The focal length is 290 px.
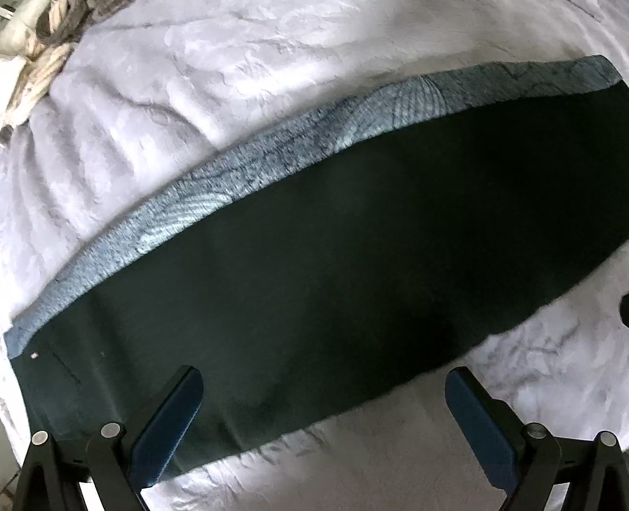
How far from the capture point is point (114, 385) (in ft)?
0.591

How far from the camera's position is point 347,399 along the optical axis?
15.0cm

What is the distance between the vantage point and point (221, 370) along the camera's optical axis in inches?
6.49

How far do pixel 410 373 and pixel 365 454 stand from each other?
0.059 metres

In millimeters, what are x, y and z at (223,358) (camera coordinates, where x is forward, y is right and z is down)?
(165, -57, 62)

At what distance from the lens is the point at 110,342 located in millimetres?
184

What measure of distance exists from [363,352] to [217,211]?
0.121 meters

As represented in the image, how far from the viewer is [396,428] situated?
0.143 metres

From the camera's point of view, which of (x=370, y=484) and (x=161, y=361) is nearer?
(x=370, y=484)

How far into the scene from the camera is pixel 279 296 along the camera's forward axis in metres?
0.161

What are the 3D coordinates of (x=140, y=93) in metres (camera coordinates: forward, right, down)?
(0.208, -0.164, -0.156)

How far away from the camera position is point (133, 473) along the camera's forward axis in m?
0.046

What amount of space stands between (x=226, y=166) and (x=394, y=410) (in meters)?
0.178

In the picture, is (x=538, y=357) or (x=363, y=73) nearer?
(x=538, y=357)

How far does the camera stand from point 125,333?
7.16 inches

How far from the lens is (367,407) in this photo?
0.149m

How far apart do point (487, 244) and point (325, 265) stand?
9.2 centimetres

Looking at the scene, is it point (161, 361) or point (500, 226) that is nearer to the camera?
point (500, 226)

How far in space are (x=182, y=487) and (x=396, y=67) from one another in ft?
1.209

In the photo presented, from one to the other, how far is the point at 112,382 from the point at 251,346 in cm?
14.0

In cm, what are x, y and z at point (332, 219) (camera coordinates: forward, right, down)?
(15.9, 1.0, -2.0)
